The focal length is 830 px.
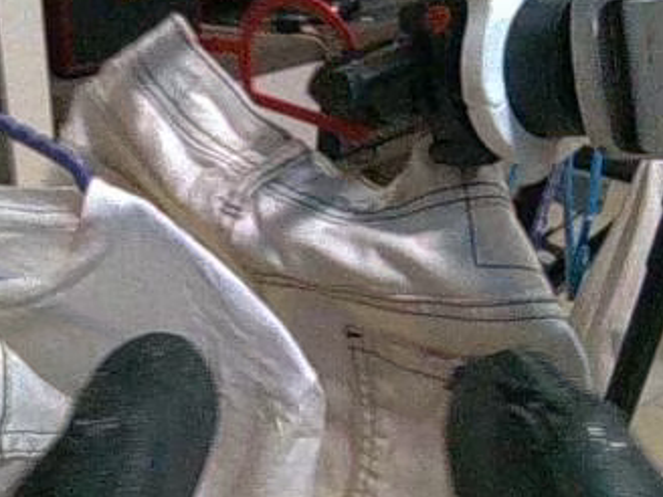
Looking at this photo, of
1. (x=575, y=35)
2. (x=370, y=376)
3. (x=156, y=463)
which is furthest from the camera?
(x=370, y=376)

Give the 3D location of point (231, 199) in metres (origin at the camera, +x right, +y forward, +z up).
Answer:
(-0.042, 0.349, 0.020)

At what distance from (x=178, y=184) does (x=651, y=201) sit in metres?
0.46

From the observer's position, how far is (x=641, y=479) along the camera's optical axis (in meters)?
0.07

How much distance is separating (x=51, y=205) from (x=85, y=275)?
1.41 inches

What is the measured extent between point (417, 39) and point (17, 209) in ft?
0.53

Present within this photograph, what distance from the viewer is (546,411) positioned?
0.260ft

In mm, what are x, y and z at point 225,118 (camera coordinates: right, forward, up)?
(-46, 359, 56)

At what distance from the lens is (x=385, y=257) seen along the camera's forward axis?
0.32 meters

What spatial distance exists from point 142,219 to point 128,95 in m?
0.10

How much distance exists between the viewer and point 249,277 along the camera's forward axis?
0.35 meters

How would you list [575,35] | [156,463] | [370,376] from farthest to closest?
[370,376] > [575,35] > [156,463]

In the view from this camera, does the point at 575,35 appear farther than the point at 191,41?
No

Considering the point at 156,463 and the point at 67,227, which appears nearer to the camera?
the point at 156,463

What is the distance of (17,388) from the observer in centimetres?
24.8

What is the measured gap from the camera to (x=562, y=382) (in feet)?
0.28

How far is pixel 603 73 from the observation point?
0.798ft

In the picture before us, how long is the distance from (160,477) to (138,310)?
23.3 cm

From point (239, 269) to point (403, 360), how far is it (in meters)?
0.08

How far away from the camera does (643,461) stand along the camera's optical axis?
0.07 m

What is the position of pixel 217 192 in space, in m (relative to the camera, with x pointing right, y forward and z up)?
(-0.048, 0.351, 0.023)

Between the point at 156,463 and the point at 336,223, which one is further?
the point at 336,223

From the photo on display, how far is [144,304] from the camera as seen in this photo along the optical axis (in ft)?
0.97
